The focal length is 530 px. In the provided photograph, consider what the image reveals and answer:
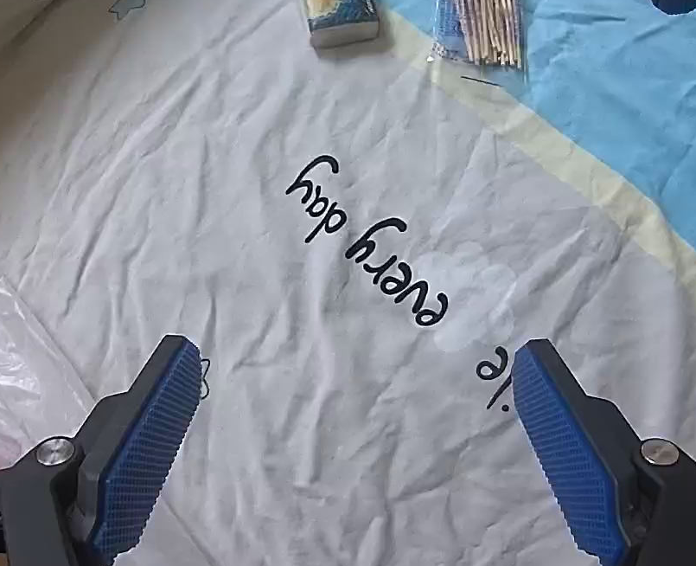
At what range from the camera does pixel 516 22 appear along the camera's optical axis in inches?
11.79

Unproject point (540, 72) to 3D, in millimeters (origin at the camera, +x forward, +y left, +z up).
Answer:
(297, -121, 129)

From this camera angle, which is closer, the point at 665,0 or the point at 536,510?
the point at 665,0

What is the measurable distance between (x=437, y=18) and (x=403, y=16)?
0.074 feet

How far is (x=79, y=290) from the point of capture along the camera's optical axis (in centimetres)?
29.7

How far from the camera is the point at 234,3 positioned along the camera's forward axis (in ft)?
1.084

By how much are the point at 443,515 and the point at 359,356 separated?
96 mm

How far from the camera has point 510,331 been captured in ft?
0.886

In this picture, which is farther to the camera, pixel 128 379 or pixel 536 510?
pixel 128 379

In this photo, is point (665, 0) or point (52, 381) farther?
point (52, 381)

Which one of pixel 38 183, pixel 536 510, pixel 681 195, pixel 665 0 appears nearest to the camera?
pixel 665 0

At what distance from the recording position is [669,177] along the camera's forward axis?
276mm

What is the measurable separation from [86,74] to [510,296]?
322 millimetres

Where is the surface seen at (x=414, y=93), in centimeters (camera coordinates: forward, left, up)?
(30.3, -4.0, 11.3)

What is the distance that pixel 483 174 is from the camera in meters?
0.288

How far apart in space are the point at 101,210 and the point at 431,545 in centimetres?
27.2

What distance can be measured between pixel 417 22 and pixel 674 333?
0.822 feet

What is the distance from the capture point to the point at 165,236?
0.298 m

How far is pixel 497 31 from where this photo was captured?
0.988ft

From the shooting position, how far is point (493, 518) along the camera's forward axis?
0.253 m

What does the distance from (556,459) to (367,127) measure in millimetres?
244

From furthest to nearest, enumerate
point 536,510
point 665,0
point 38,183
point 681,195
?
point 38,183 > point 681,195 > point 536,510 > point 665,0

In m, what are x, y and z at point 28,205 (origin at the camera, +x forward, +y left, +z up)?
(0.313, 0.218, 0.046)
